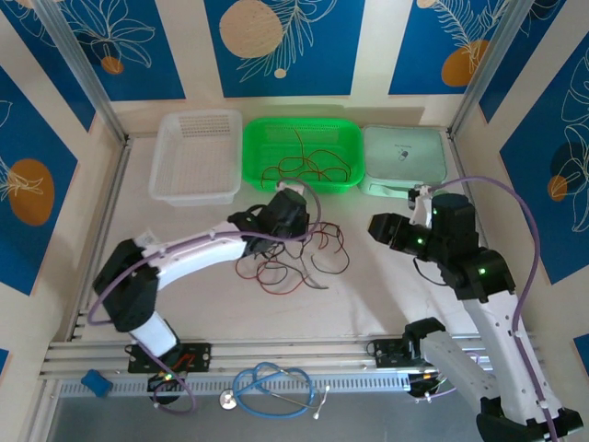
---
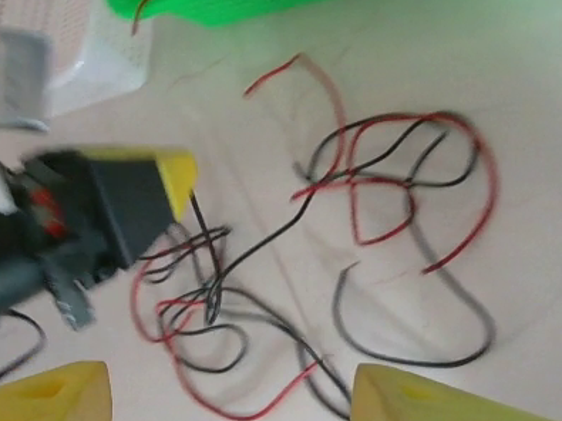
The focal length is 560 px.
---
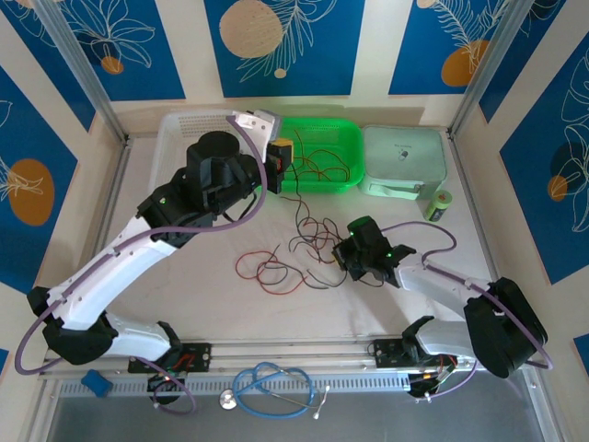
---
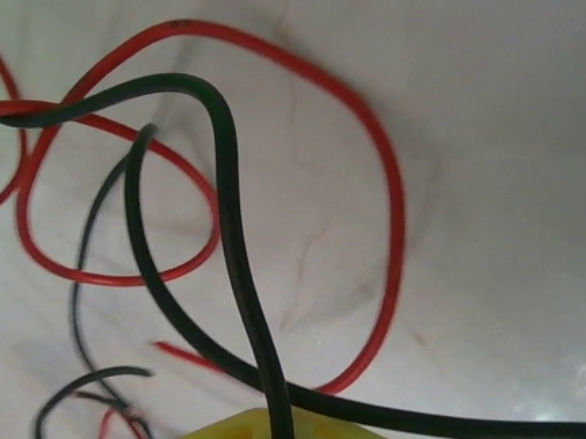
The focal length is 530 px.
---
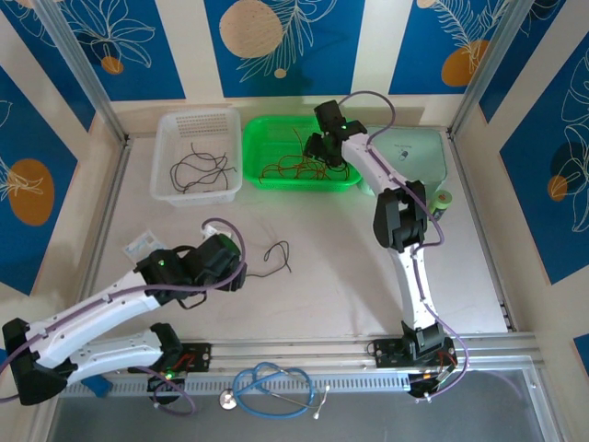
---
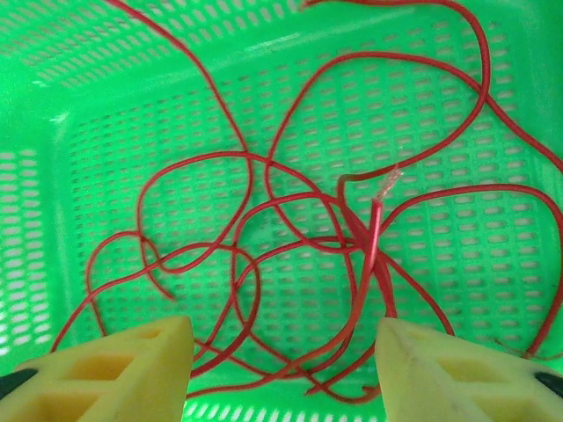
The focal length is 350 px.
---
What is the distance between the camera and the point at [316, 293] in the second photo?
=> 40.1cm
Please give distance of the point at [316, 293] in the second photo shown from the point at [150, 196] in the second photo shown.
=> 17.1cm
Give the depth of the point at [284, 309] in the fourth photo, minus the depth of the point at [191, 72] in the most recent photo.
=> -5.4cm
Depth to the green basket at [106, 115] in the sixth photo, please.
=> 23.1cm
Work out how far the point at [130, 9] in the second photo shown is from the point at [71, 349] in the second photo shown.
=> 32.9cm
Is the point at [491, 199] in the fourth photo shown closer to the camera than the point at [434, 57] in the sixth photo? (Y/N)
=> Y
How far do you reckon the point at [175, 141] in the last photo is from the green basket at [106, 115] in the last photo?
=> 5.9cm
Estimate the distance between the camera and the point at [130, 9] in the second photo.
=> 45.2cm
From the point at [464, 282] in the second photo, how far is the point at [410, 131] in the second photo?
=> 10.6cm
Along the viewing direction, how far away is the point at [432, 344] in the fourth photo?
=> 12.3cm
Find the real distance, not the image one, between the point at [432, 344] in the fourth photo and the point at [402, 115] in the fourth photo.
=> 5.4cm
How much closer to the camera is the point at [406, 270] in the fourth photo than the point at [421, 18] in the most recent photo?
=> 4.6cm
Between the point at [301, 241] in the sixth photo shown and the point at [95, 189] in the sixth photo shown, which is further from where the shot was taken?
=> the point at [95, 189] in the sixth photo shown
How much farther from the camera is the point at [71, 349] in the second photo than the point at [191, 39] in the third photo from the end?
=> 41.1cm
